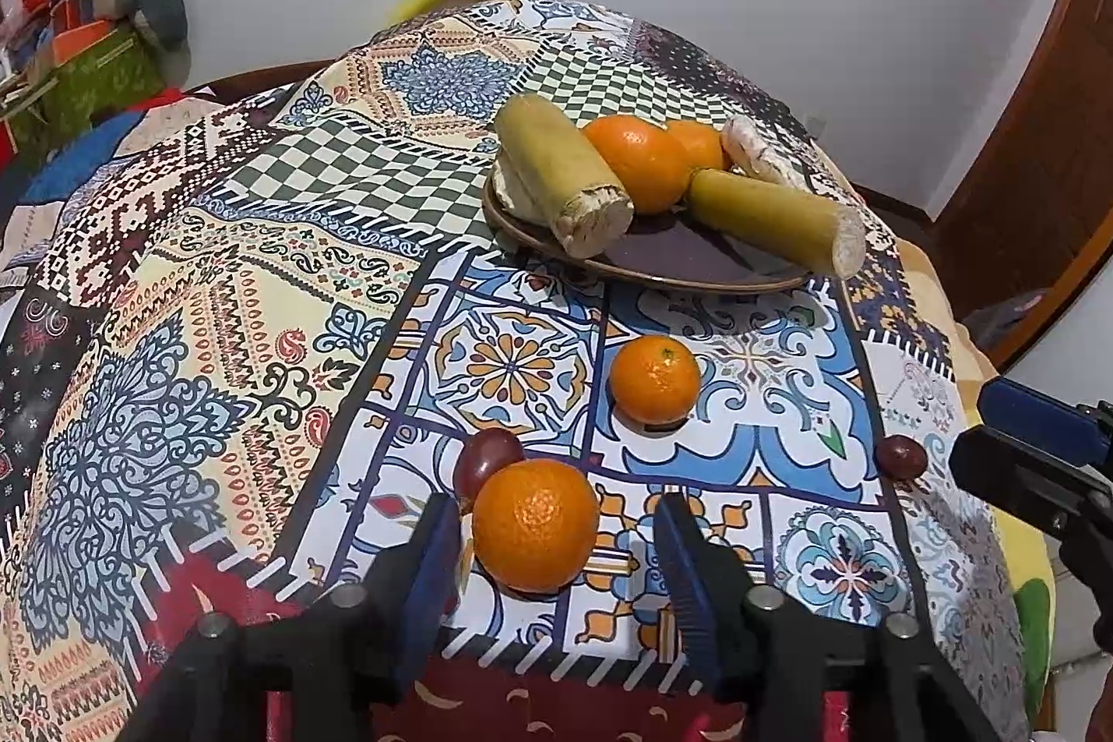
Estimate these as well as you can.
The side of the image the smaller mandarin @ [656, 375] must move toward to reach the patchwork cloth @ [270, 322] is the left.
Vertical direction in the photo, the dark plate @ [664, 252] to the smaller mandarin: down.
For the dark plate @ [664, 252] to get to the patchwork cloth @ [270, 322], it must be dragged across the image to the left.
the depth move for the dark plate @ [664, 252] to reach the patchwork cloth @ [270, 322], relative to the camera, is closer
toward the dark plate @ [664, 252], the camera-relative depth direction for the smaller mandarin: farther
